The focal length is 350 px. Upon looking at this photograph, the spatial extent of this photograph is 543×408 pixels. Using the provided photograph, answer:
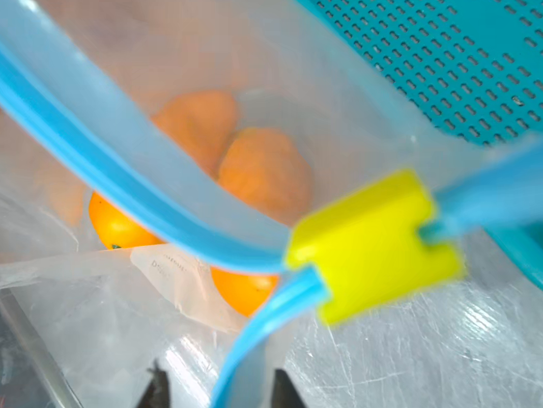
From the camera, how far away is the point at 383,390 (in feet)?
0.94

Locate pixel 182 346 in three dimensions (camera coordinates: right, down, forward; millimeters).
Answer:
(-88, 128, 333)

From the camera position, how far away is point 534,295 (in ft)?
0.91

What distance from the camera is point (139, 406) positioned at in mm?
78

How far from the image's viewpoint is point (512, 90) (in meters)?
0.30

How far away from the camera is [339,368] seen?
0.976 feet

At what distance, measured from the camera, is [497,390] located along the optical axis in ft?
0.89

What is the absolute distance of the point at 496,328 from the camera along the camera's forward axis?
27.9 cm

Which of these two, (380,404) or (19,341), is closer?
(380,404)

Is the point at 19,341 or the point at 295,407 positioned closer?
the point at 295,407

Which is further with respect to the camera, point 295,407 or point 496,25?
point 496,25

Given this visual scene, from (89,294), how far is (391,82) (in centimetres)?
37.2

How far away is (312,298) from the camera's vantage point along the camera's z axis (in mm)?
75

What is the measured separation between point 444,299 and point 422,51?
0.19 m

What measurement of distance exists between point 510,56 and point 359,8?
130mm

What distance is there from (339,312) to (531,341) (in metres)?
0.26

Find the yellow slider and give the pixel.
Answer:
(374,245)

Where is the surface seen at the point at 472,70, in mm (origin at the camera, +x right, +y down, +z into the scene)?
(161, -103, 310)
